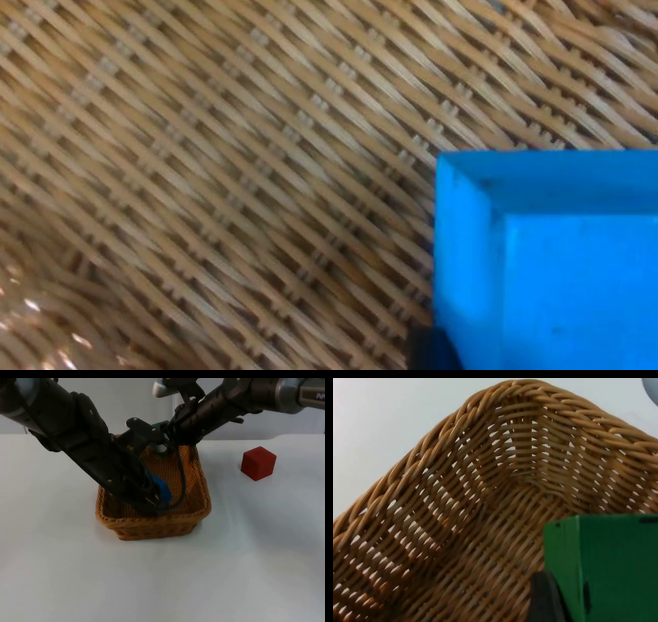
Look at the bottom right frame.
1. Judging from the image, how far is the green cube seen at (615, 567) from point (654, 526)?
15 millimetres.
2. Guess how far the green cube seen at (615, 567) is from the lens.
(a) 685 millimetres
(b) 340 millimetres
(c) 169 millimetres
(d) 84 millimetres
d
3. Camera distance of point (501, 536)?
(a) 993 millimetres
(b) 206 millimetres
(c) 452 millimetres
(d) 2182 millimetres
b
